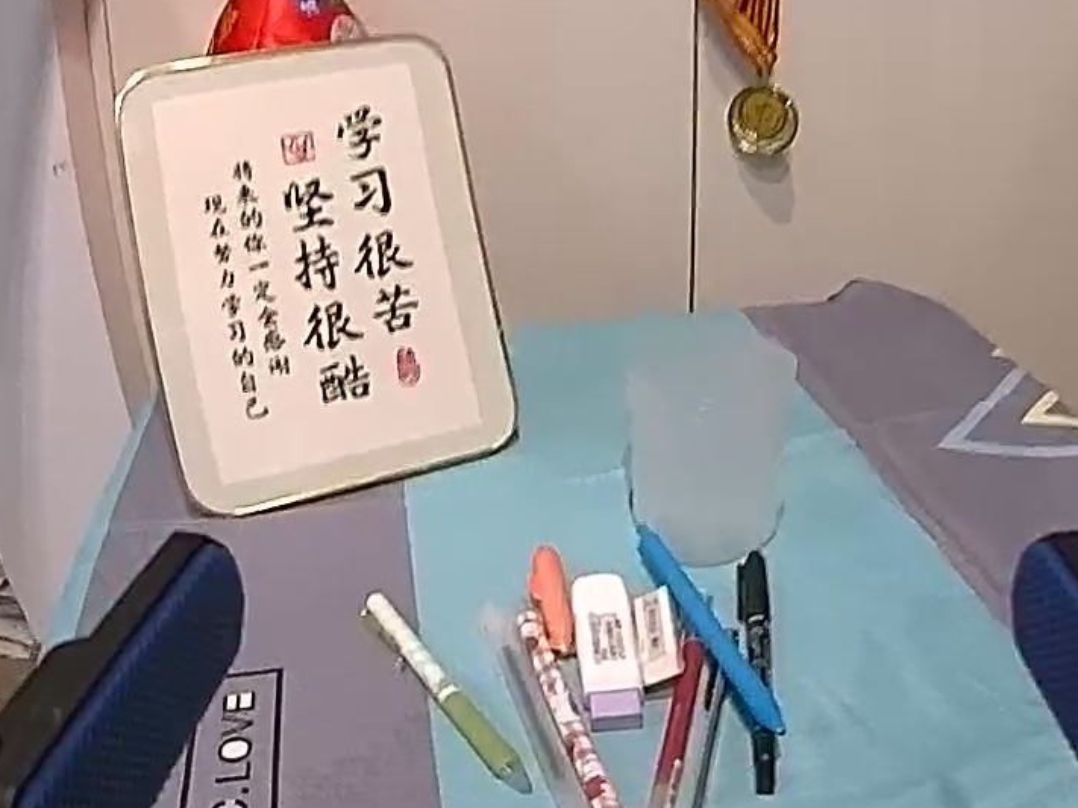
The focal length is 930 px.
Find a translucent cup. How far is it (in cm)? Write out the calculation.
Pixel: (710, 440)
Edges: (627, 427), (786, 452)
Size in the image = sqrt((786 - 627)^2 + (452 - 427)^2) = 161 px
Actual size: about 7.5 cm
Depth = focal length * actual size / size in the image = 930 * 7.5 / 161 = 43.3 cm
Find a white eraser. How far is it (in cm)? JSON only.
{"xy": [607, 645], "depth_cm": 35.9}
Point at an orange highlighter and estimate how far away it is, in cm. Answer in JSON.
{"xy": [546, 579], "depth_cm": 40.3}
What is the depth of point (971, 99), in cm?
83.1
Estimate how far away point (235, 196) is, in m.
0.46
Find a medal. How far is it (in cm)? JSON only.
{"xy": [763, 114], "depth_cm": 79.5}
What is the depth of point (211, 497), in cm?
44.2
